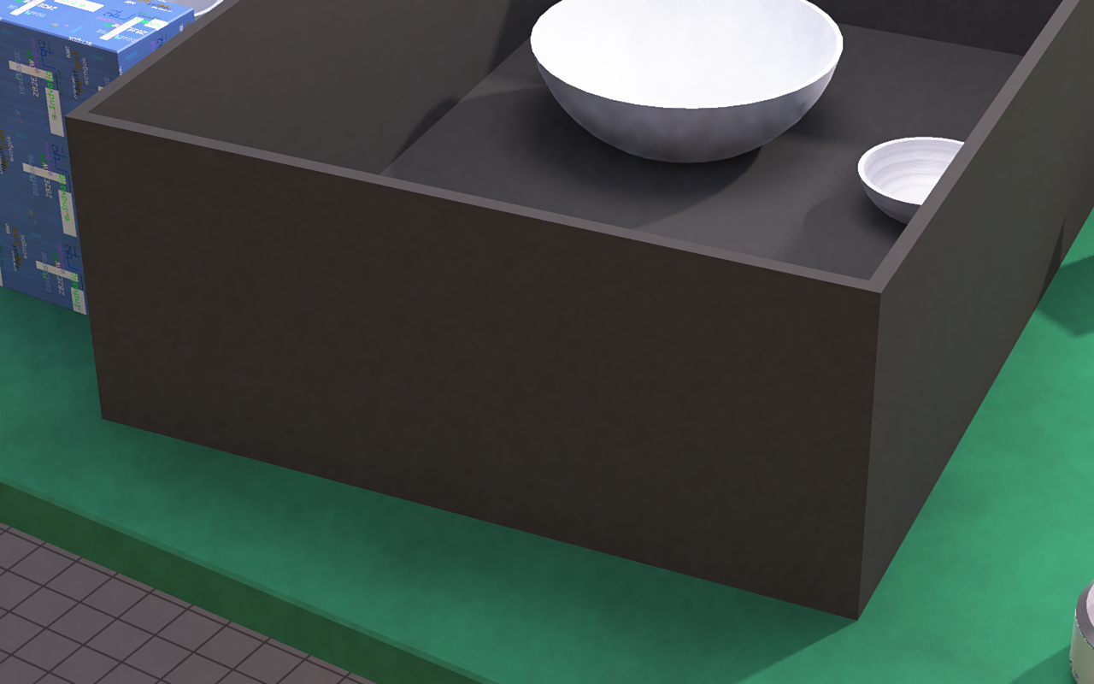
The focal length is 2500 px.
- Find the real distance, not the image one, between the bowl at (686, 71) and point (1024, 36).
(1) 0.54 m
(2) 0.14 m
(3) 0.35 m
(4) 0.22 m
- 4
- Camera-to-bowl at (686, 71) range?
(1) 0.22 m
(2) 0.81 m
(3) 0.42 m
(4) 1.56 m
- 4
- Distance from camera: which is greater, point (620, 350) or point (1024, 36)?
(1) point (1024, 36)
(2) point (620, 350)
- 1
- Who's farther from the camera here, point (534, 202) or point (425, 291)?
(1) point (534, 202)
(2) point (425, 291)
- 1
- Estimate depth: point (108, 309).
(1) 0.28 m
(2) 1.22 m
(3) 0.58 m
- 2
